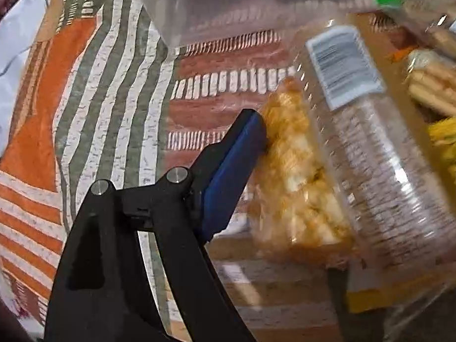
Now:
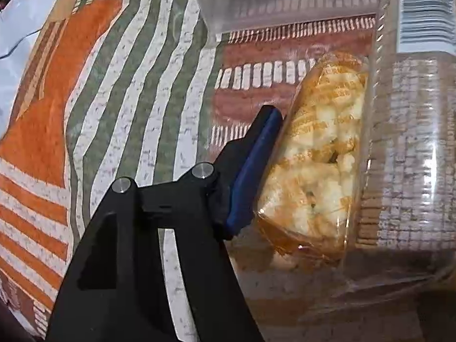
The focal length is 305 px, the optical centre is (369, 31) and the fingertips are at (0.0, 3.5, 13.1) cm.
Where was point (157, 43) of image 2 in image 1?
[126, 59]
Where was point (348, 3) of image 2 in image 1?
[292, 11]
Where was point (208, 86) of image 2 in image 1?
[166, 97]
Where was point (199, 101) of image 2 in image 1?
[158, 111]
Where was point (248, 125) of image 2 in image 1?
[199, 132]
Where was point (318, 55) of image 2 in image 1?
[258, 66]
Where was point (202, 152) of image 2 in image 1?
[160, 156]
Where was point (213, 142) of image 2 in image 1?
[169, 147]
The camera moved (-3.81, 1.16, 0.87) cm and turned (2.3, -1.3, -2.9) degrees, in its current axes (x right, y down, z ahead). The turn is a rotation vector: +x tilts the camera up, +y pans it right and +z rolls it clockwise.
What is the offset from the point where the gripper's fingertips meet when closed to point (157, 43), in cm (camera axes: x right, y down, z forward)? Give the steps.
Same point in image 1: (126, 59)
Lens distortion: too large to triangulate
Depth: about 18.0 cm
Right of the camera: about -15.3 cm
Down from the camera: about 0.9 cm
From the fingertips = (right, down, depth) - fingertips = (-15.3, 0.9, 18.0) - (0.0, 3.5, 13.1) = (-15.3, -2.6, 4.9) cm
Between the fingers? no
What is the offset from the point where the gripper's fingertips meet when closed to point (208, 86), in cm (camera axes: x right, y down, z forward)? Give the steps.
Same point in image 1: (166, 97)
Lens distortion: too large to triangulate
Depth: about 15.4 cm
Right of the camera: about -9.2 cm
Down from the camera: about 3.1 cm
From the fingertips = (right, down, depth) - fingertips = (-9.2, 3.1, 15.4) - (0.0, 3.5, 13.1) = (-9.2, -0.4, 2.3) cm
Between the fingers? no
